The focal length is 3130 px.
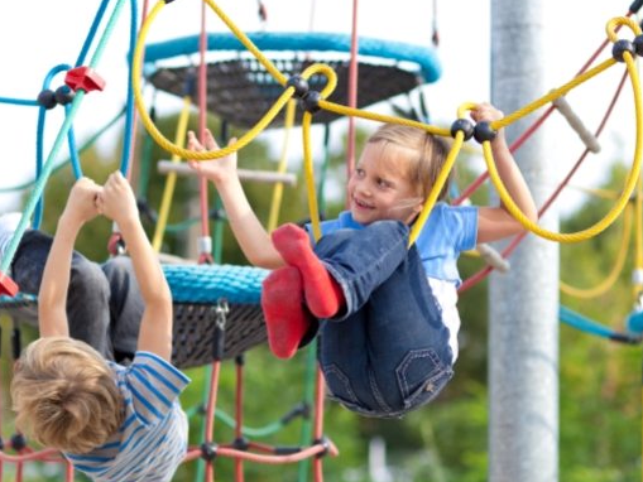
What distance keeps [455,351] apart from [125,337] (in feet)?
4.22

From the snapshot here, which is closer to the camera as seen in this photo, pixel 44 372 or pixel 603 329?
pixel 44 372

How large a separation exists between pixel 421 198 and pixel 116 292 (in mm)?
1127

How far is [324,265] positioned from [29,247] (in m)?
1.50

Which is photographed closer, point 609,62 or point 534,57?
point 609,62

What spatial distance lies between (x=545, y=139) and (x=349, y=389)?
8.21 feet

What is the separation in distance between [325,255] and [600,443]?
43.6ft

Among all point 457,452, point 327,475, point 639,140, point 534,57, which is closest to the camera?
point 639,140

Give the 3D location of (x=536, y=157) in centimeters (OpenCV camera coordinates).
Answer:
(50, -20, 735)

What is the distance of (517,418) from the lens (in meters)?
7.16

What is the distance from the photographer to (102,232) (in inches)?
1204

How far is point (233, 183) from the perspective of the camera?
518 centimetres

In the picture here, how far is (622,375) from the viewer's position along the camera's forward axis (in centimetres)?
1850

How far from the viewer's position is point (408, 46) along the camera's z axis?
7614mm

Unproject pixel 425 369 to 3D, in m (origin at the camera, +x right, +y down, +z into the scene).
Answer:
(0.16, 0.20, 4.91)

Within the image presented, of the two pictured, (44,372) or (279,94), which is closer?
(44,372)

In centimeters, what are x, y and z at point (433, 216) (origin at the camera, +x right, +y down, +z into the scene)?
(19, -4, 542)

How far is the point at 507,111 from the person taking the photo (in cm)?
716

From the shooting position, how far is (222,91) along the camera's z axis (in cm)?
832

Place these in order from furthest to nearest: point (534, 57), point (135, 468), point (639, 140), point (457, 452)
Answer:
1. point (457, 452)
2. point (534, 57)
3. point (135, 468)
4. point (639, 140)

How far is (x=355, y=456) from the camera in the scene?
18.7 m

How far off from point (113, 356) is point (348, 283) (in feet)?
5.99

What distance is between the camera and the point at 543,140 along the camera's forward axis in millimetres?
7387
